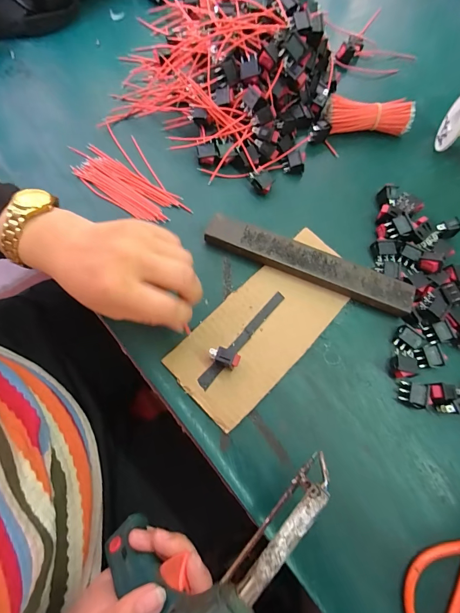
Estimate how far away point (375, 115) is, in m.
0.359
